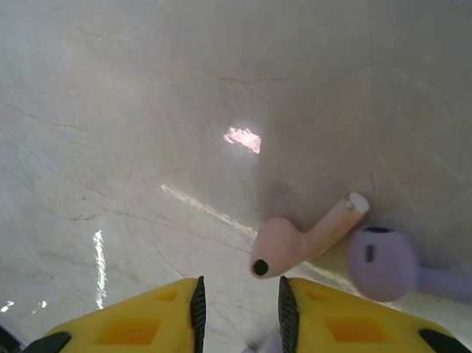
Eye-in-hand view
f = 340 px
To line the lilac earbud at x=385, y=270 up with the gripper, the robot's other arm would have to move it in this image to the left.
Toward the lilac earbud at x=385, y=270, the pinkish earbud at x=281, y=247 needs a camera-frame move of 2.2 centimeters to the right, 0.4 centimeters down and 0.6 centimeters back.
